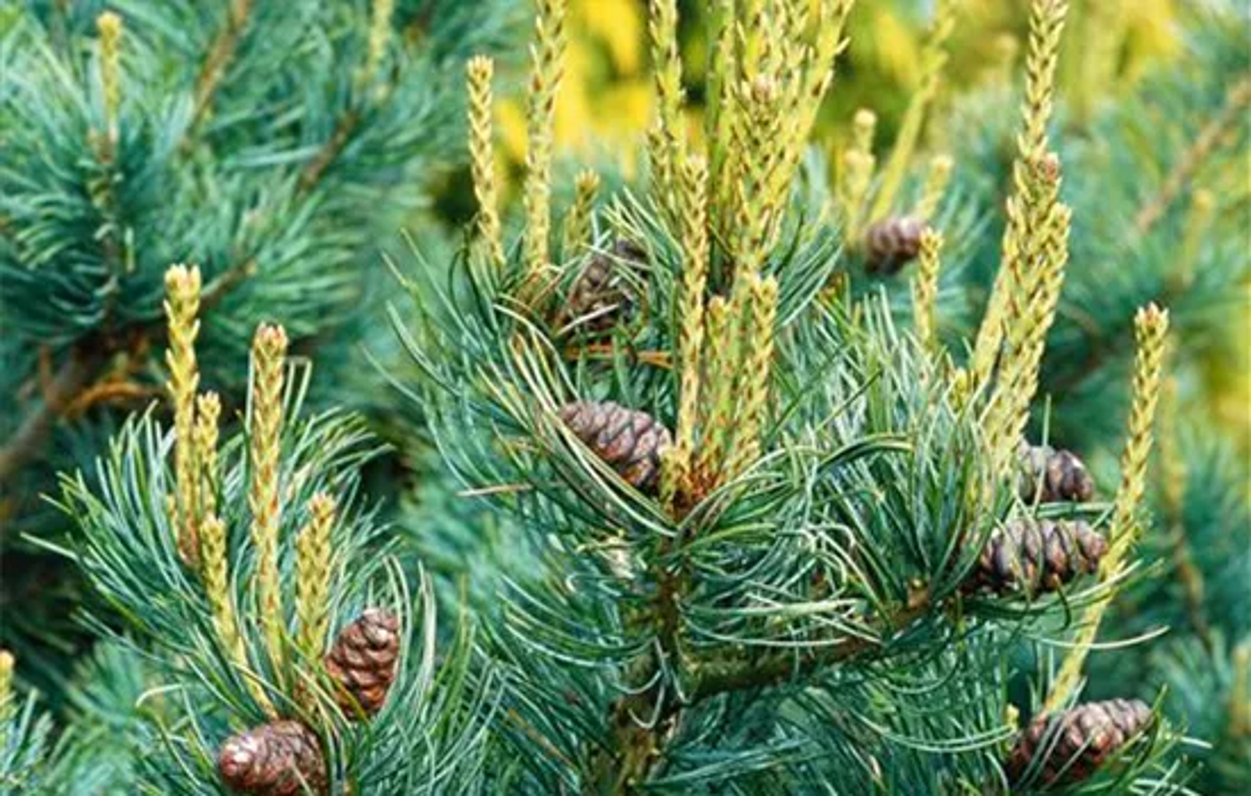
Relative to the camera, the conifer branch at (1127,492) sits at a depth of 1.12 metres.
The range from the camera to the surface at (1054,587) is 1.09 metres.
The pine cone at (1076,740) has a depth from the camera of 1.11 metres.
The surface at (653,396) lies at roughly 1.13 metres from the camera.
The z-distance from the camera to the surface at (606,644) is 1.13 metres.
